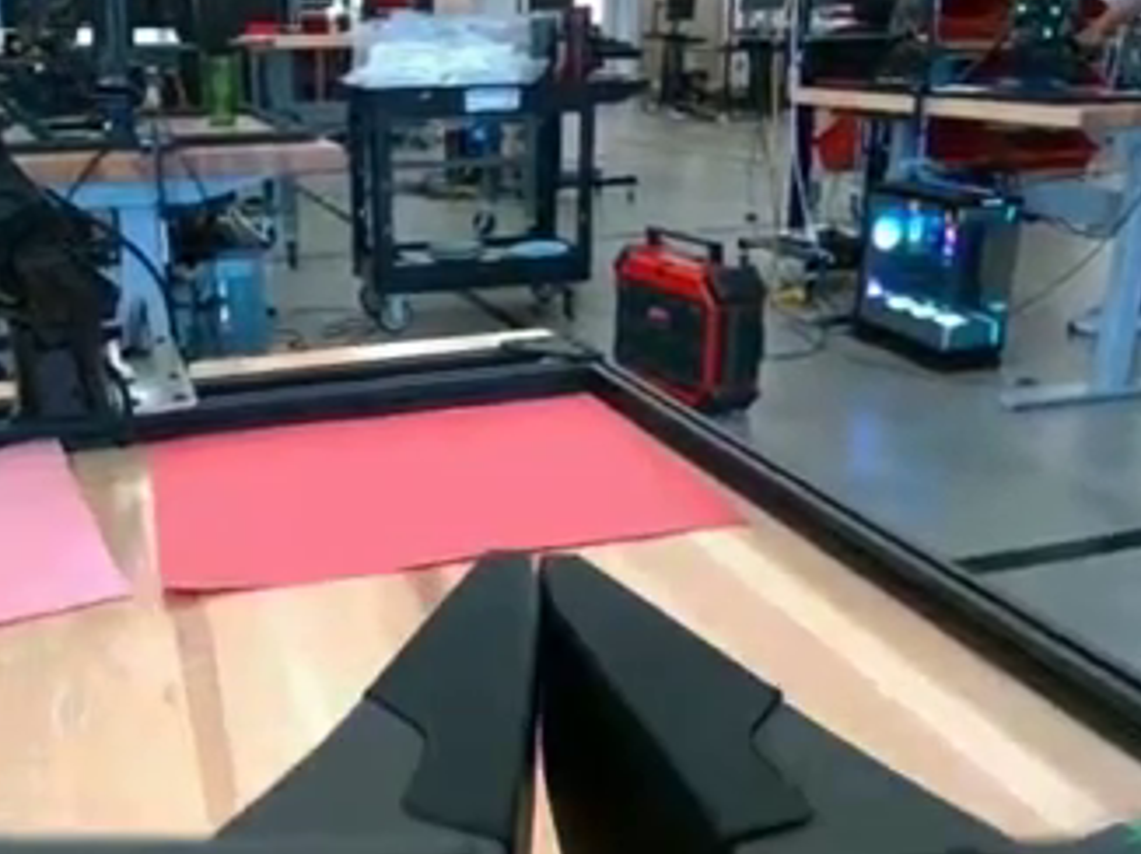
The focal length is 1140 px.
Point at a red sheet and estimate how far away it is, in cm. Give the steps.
Position in the image: (295, 505)
Edges: (154, 522), (675, 457)
Span in the image = √((675 - 154)² + (522 - 457)²) = 525 px
True span ≈ 30.6 cm
Distance from the camera = focal length × true span / span in the image = 1140 × 30.6 / 525 = 66.4 cm
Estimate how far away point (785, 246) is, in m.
4.13
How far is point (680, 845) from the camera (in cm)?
6.4
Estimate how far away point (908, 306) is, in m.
3.68
